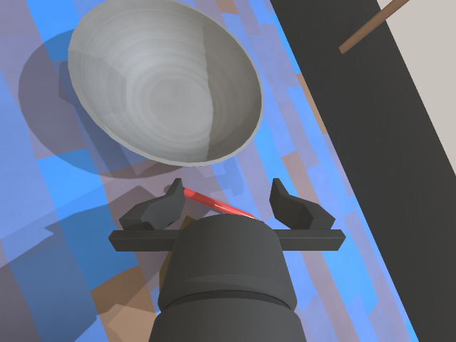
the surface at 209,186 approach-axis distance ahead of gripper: 1.1 inches
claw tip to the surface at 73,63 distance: 5.2 inches
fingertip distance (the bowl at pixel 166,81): 5.1 inches
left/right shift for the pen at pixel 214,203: left: 0.5 inches
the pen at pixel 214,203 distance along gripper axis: 0.5 inches
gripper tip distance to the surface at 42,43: 7.8 inches
